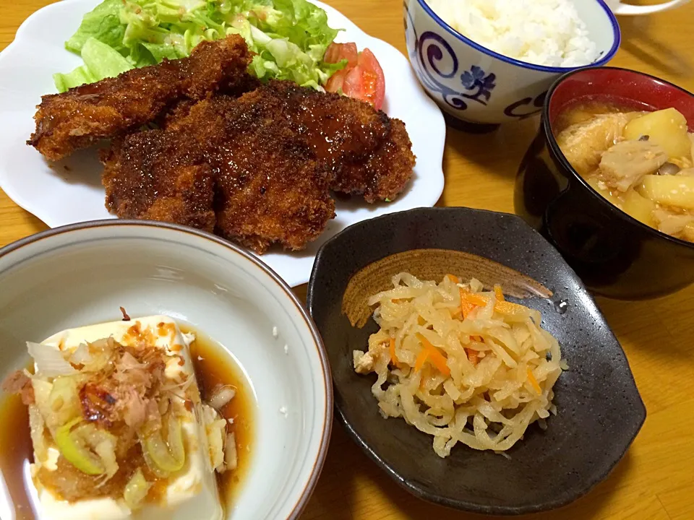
Q: Estimate depth: the fried pork cutlet at pixel (319, 128).
A: 34.5 cm
Q: Depth of the surface at (528, 405) from the viewer?
A: 28.9 cm
Q: Please estimate how far the fried pork cutlet at pixel (319, 128) lies from the tomato slice at pixel (356, 74).
A: 5.9 cm
Q: Now find how far the surface at (122, 113) is from the surface at (643, 316).
A: 24.7 cm
Q: Measure the straight-line distance from the surface at (0, 66) to the surface at (528, 405).
A: 26.9 cm
Q: Please verify whether the lens is less than 20 cm from the tomato slice at pixel (356, 74). (Y/N)
A: N
